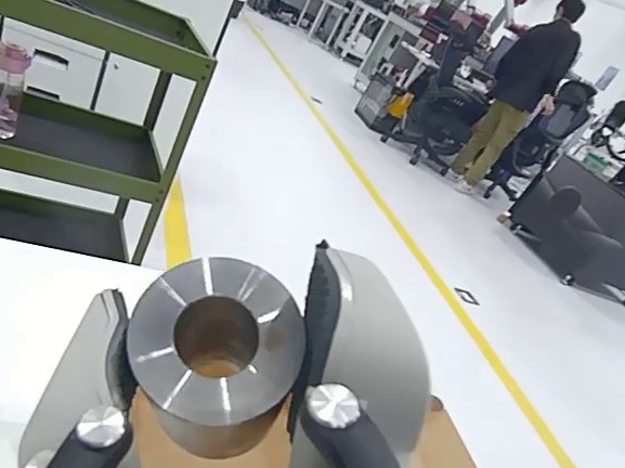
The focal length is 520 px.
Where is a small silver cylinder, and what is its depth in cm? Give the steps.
Position in the image: (217, 336)
Endpoints: (146, 396), (297, 309)
Span in the image = sqrt((297 - 146)^2 + (396 - 309)^2) = 174 px
True span ≈ 3.8 cm
Distance from the camera = focal length * true span / span in the image = 520 * 3.8 / 174 = 11.4 cm
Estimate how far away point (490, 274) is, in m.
2.710
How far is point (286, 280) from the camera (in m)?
1.949
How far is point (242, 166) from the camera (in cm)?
260.8
